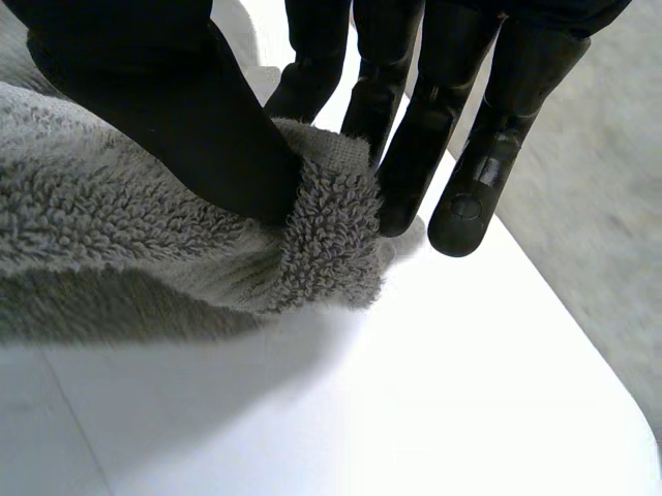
point (618, 328)-point (612, 415) closer to camera	Point (612, 415)
point (540, 168) camera range	52.4 centimetres
point (539, 300) camera range	48.3 centimetres
depth of point (581, 107)	48.5 centimetres
spatial distance point (539, 300) to point (546, 242)	9.7 centimetres
spatial distance point (617, 226) to point (612, 415)	21.8 centimetres
